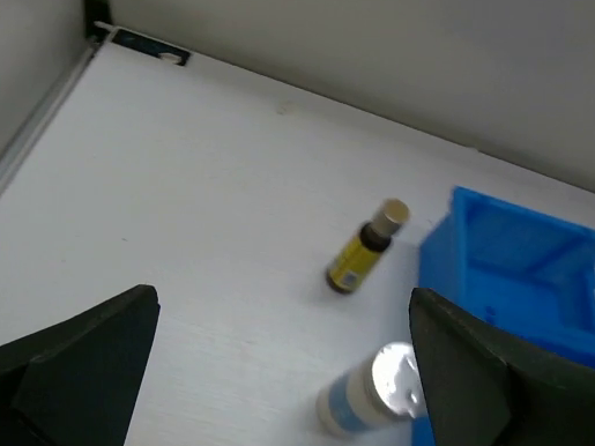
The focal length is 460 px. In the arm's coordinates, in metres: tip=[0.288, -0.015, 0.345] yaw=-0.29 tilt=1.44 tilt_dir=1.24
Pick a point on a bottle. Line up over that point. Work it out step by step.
Bottle: pixel (369, 244)
Spot straight below the gripper: (192, 440)
Offset right in the picture ~ 0.142 m
Offset up in the picture ~ 0.173 m
Picture right, in the arm's axes = (cos(yaw), sin(yaw)) = (cos(-0.29), sin(-0.29)) = (0.958, -0.286)
Picture up, in the arm's axes = (-sin(yaw), cos(yaw)) = (0.286, 0.958)
Move = offset right * picture right + offset up * picture up = 0.142 * (0.958, -0.286) + 0.173 * (0.286, 0.958) = (0.186, 0.125) m
New position = tip + move = (0.288, -0.015) + (0.186, 0.125) = (0.474, 0.110) m
Length of the move = sqrt(0.186**2 + 0.125**2) = 0.224 m
Lined up before the move (within 0.02 m)? 0.224 >= 0.02, so no
